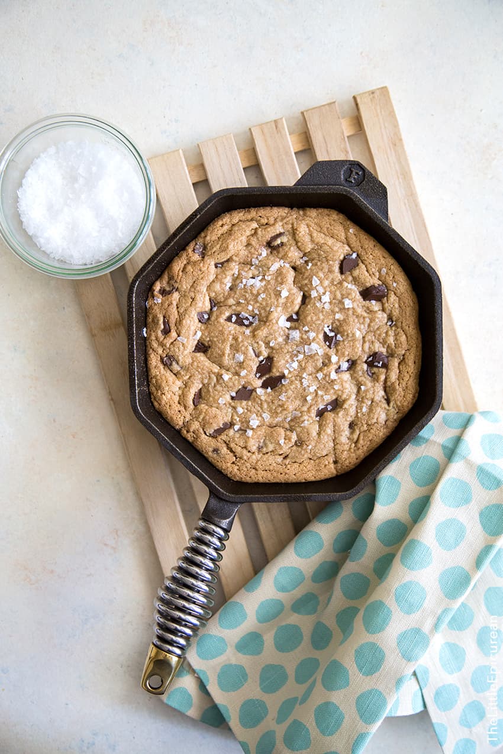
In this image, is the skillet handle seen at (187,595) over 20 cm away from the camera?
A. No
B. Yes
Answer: B
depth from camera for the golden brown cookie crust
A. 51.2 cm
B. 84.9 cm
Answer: A
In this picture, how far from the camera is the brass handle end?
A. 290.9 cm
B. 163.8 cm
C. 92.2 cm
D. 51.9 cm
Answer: D
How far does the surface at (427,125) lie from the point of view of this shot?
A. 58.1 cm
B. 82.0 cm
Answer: A
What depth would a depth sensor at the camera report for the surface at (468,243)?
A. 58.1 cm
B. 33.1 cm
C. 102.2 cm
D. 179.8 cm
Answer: A
